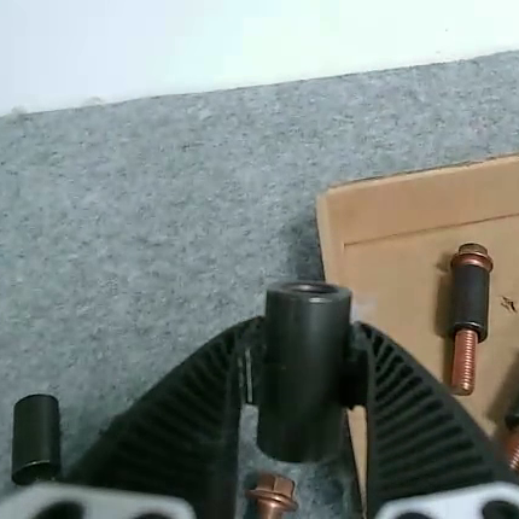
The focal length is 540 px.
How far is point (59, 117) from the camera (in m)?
0.43
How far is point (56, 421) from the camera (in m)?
0.24
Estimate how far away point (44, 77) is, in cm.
42.6
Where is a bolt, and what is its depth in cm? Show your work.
Location: (273, 494)
Edges: (246, 496), (292, 496)
Span in pixels = 292 - 246 = 46 px
Real span: about 1.8 cm
Distance from the camera = focal length * real span / span in pixels = 540 * 1.8 / 46 = 21.1 cm
